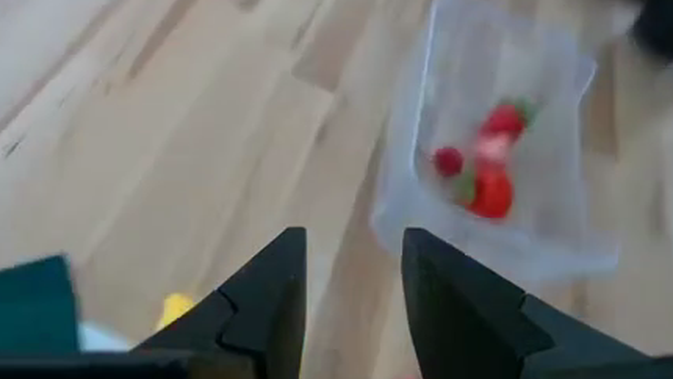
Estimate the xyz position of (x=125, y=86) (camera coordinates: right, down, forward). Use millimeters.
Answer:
(-147, -72, 345)

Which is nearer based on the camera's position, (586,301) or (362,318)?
(362,318)

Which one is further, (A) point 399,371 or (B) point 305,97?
(B) point 305,97

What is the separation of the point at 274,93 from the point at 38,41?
169mm

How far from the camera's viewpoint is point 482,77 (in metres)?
0.472

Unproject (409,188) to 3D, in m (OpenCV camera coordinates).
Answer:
(0.042, -0.001, 0.299)

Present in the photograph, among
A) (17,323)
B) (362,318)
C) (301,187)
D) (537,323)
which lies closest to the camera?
(537,323)

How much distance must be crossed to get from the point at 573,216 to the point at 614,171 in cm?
8.2

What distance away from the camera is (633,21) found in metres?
0.612

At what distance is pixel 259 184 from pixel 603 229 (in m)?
0.288

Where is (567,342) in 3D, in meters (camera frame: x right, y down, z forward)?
(0.028, 0.019, 0.063)

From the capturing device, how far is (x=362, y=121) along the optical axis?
39.9cm

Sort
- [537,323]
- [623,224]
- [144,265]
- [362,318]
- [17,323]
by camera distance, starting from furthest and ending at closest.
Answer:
[623,224]
[362,318]
[144,265]
[17,323]
[537,323]

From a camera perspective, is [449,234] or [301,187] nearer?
[449,234]

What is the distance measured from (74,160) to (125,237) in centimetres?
6.1

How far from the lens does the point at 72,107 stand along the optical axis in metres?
0.326

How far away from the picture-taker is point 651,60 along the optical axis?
1.913 feet

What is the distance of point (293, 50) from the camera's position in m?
0.412

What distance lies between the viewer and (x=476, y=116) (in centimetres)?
44.4

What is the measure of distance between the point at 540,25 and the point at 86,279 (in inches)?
19.69

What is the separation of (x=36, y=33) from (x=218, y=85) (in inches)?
5.12

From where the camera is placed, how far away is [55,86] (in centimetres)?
32.8

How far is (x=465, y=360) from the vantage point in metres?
0.076
